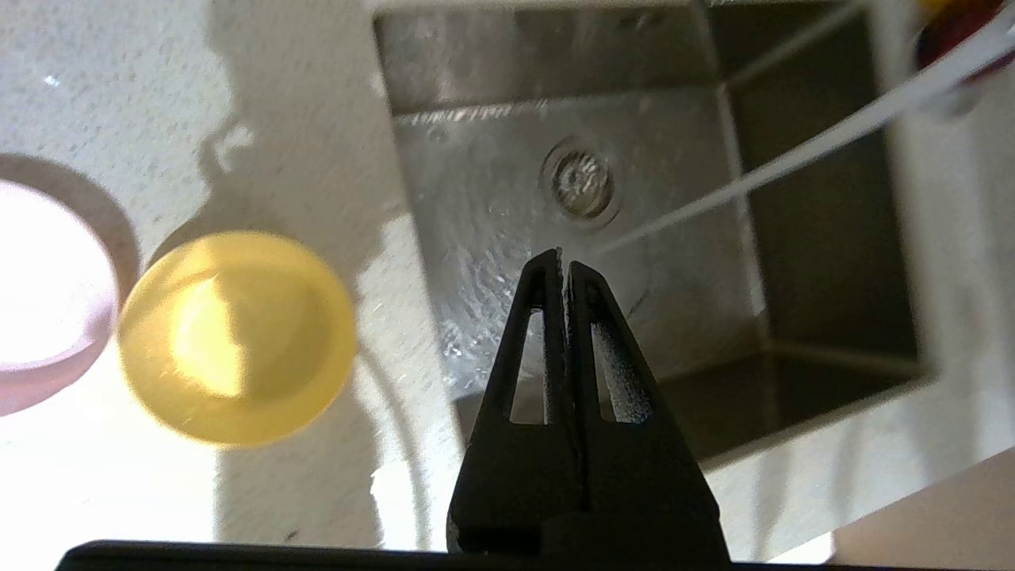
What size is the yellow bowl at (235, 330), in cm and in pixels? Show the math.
Actual size ≈ 12.1 cm
Edges: (228, 231), (244, 445)
Apparent size = √((244 - 228)² + (445 - 231)²) = 215 px
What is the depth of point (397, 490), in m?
0.357
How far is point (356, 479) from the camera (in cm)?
34.9
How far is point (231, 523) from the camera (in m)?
0.324
